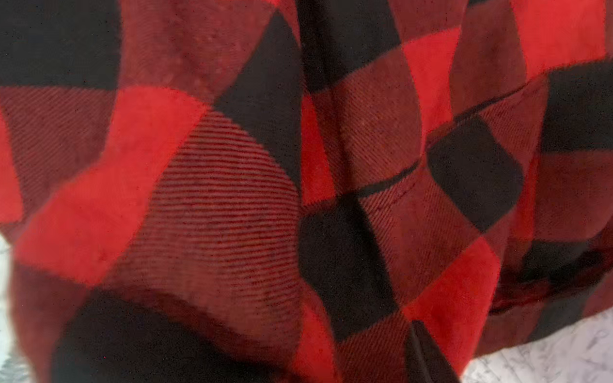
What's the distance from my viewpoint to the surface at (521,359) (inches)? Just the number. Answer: 7.0
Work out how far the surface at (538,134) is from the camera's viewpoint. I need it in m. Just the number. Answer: 0.134
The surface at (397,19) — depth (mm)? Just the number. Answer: 120
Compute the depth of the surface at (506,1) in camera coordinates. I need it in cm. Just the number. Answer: 12.6
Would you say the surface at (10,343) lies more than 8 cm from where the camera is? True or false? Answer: True.
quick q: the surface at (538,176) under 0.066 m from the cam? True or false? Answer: False.
